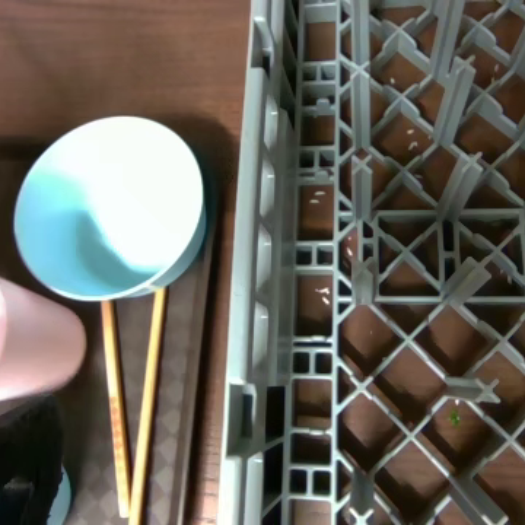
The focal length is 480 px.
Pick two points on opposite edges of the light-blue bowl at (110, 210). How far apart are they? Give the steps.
Physical span: about 11.6 cm
Opposite edges: (14, 220), (203, 196)
Span in pixels = sqrt((203 - 14)^2 + (220 - 196)^2) = 191 px
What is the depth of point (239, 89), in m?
0.36
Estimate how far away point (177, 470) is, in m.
0.29
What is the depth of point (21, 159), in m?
0.36
